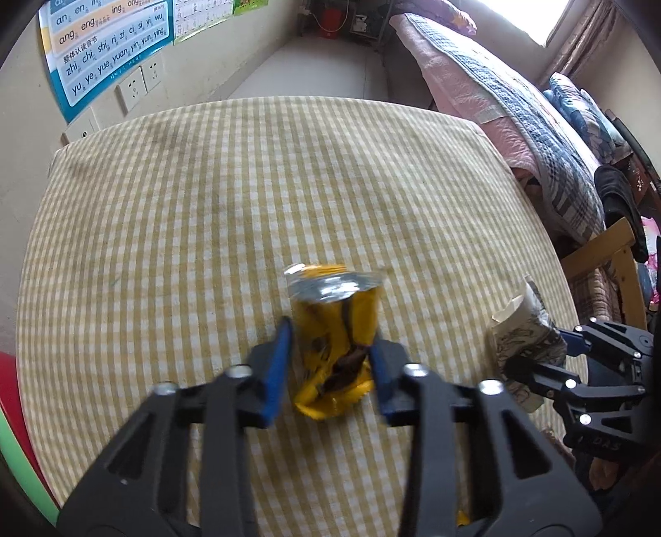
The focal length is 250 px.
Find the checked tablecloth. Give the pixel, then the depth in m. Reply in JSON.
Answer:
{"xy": [207, 207], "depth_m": 0.146}

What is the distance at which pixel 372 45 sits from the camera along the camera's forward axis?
4.986 ft

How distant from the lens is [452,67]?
445mm

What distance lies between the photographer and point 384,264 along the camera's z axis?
15.6 cm

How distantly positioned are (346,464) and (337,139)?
0.747 feet

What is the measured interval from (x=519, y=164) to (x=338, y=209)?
0.894ft

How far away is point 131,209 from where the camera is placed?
0.133 meters

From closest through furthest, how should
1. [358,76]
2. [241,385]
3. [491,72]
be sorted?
[241,385], [491,72], [358,76]

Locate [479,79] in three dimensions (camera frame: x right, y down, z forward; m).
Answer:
(0.314, -0.376, 0.362)

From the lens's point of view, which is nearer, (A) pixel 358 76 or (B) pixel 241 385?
(B) pixel 241 385

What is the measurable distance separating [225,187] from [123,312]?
10.3 centimetres

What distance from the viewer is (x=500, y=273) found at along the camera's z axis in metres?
0.176

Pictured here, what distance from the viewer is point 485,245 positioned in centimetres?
18.5

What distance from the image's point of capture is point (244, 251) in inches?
5.50

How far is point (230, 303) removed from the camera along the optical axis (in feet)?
0.413

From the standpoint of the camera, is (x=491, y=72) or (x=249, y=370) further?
(x=491, y=72)

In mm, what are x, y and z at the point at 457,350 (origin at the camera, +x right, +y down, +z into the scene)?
(83, 59, 141)

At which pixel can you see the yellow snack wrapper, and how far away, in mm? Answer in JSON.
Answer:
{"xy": [335, 331], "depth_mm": 99}

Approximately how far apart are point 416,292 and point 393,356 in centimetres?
7.2
